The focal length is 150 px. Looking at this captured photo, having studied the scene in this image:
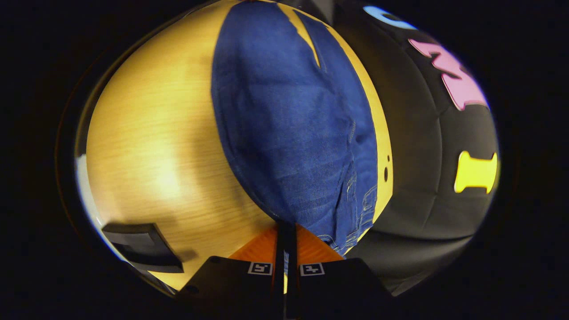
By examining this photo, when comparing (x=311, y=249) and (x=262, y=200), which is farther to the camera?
(x=262, y=200)

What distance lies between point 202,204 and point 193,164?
1.45 inches

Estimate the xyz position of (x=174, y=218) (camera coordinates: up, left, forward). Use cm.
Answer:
(-5.0, 8.8, 7.9)

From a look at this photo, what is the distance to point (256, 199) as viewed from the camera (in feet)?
0.40

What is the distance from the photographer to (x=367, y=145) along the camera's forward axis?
0.26 meters

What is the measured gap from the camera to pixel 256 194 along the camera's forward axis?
4.77 inches

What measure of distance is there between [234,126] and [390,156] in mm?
574

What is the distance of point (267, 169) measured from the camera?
0.12 m

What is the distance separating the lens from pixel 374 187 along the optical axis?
0.28 m

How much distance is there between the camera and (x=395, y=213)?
46.8 cm

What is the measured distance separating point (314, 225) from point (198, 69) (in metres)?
0.23

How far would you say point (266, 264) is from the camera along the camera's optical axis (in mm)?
63

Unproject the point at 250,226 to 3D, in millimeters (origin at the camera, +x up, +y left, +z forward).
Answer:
(-67, 33, 119)

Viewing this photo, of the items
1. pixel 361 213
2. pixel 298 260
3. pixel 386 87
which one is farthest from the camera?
pixel 386 87

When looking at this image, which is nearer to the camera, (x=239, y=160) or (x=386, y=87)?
(x=239, y=160)

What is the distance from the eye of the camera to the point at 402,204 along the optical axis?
442 mm

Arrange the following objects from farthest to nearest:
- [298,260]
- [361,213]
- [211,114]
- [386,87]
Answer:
1. [386,87]
2. [361,213]
3. [211,114]
4. [298,260]

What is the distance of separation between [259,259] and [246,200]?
0.06 metres

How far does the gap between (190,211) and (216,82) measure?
128 millimetres

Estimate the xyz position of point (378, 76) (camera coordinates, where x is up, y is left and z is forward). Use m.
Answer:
(0.434, -0.409, 0.409)

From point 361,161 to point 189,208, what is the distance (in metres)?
0.27

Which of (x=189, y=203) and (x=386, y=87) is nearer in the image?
(x=189, y=203)

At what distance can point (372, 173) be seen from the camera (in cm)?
27.3
